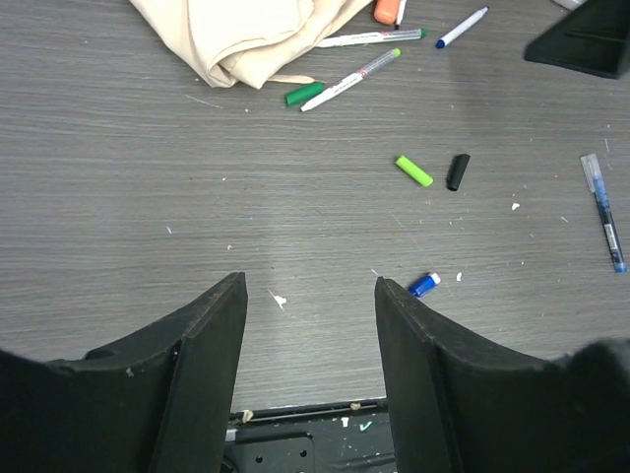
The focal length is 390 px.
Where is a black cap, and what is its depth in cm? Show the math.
Position in the image: (458, 168)
Edge pixels: (450, 189), (463, 153)
Size in the image = sqrt((463 - 450)^2 + (189 - 153)^2) = 38 px
Physical size: about 4.2 cm
Distance = focal length * physical size / size in the image = 390 * 4.2 / 38 = 43.1 cm
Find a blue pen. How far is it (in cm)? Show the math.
Position in the image: (589, 162)
Edge pixels: (588, 155), (621, 272)
Size in the image = sqrt((621 - 588)^2 + (272 - 155)^2) = 122 px
Physical size: about 14.1 cm
Distance = focal length * physical size / size in the image = 390 * 14.1 / 122 = 45.1 cm
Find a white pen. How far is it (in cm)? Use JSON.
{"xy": [477, 15], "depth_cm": 43.5}
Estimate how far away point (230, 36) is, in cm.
32.6
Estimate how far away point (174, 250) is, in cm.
35.4
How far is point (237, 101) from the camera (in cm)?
37.9
